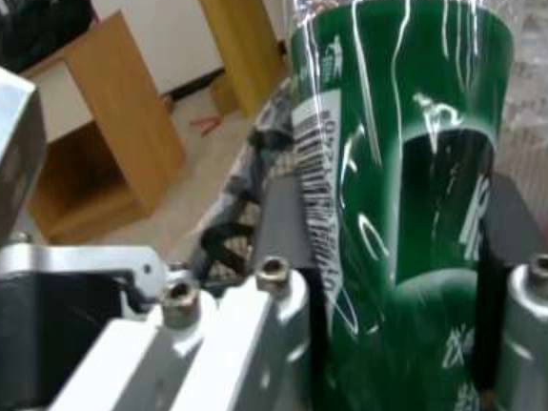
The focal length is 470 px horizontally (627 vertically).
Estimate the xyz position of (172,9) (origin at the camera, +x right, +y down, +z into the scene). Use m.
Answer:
(-0.439, -0.649, 2.095)

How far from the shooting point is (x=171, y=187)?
1.562 meters

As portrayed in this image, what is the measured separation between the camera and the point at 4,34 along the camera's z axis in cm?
133.3

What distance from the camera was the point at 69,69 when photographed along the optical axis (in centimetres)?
130.3

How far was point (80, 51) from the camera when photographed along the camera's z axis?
133.8cm

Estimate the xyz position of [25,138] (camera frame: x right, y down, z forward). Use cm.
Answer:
(-7.0, -1.4, 14.2)

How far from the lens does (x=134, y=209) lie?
150.0cm

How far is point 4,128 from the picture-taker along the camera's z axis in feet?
0.439

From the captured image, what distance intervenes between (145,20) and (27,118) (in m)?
2.172

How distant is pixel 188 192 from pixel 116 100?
285 mm

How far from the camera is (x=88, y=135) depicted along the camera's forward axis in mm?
1651

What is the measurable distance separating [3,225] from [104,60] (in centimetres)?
137.4

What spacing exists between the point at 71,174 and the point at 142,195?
0.338m

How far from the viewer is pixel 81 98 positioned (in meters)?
1.334

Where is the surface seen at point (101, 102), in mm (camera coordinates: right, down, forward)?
(-478, -219, 1379)

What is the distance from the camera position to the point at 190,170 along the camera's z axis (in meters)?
1.584

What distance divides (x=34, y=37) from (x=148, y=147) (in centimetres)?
37.2
